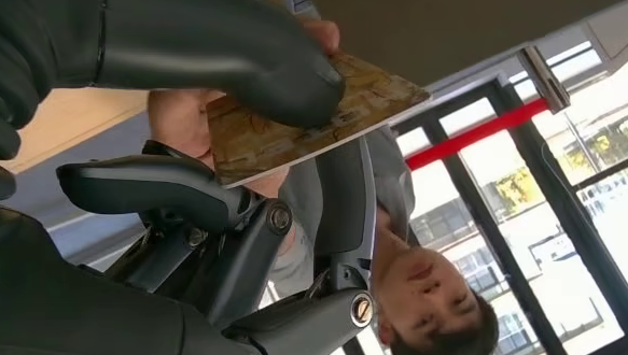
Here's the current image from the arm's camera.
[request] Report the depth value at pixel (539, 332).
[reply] About 314.8 centimeters
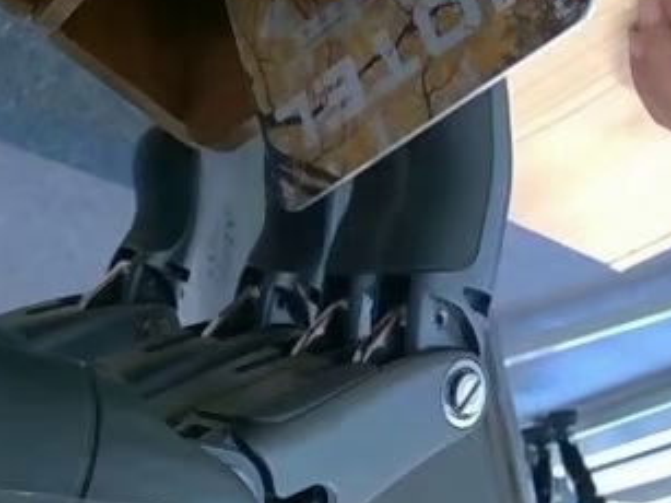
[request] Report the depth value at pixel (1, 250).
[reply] About 175.7 centimeters
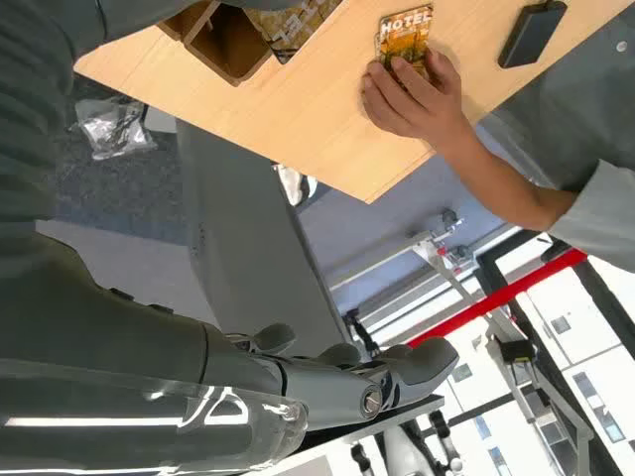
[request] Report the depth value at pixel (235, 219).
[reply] About 104.6 centimeters
